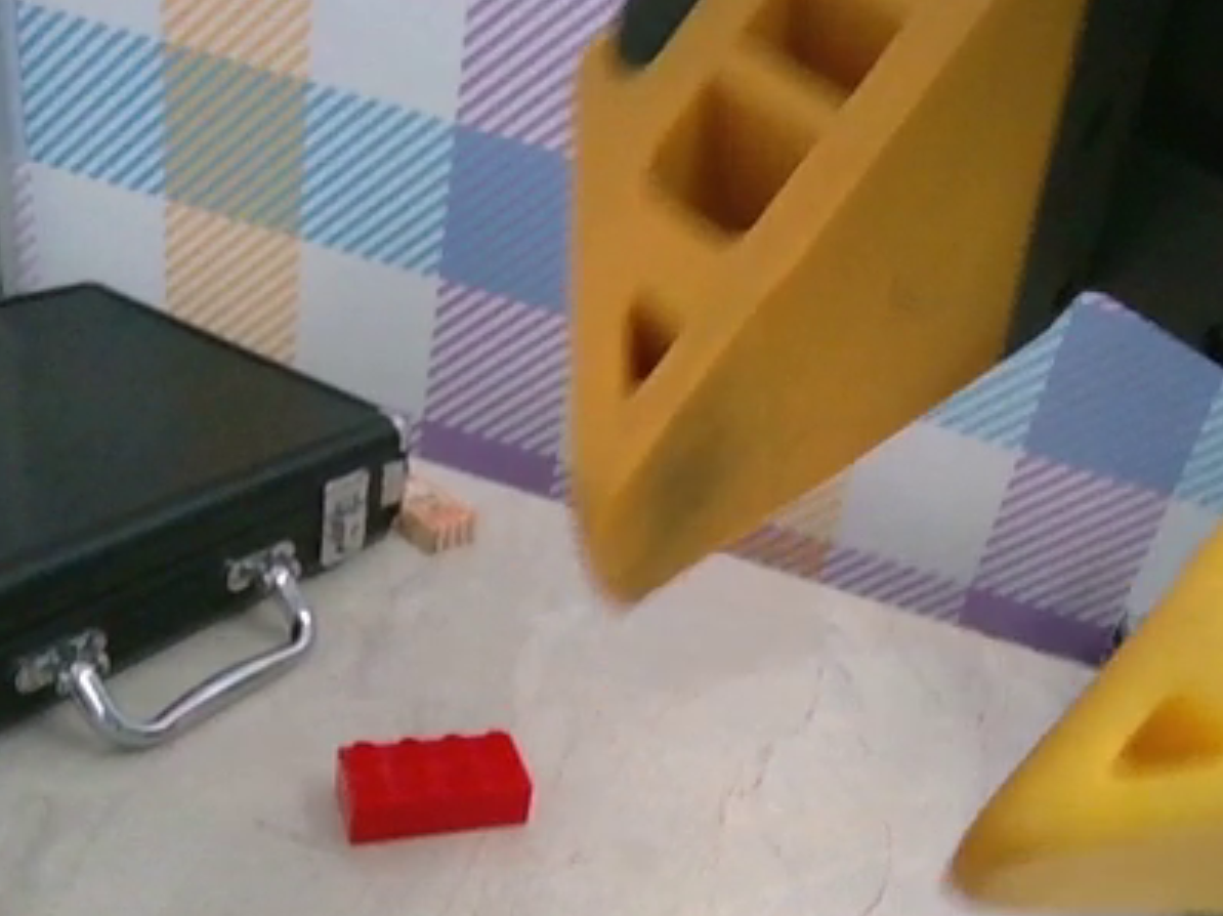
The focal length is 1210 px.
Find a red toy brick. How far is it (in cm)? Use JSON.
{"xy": [419, 788], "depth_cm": 41.9}
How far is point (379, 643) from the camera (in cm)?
51.7
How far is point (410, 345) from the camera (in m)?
0.728
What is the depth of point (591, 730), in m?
0.500
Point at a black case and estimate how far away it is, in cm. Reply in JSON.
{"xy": [23, 474], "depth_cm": 44.2}
